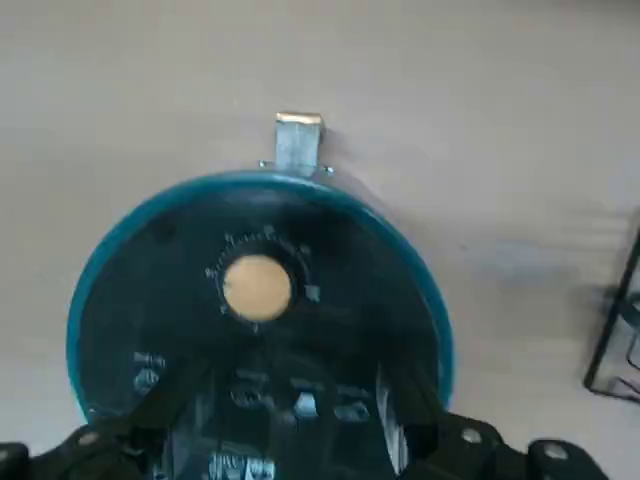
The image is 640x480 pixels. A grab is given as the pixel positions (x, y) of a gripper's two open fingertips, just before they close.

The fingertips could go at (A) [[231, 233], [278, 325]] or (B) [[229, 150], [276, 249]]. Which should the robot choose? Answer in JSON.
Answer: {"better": "A", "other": "finger_hits_object"}

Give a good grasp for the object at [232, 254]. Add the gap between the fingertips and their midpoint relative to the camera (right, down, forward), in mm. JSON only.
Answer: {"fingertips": [[211, 238], [309, 317]], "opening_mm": 61, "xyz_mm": [-31, 17, 190]}

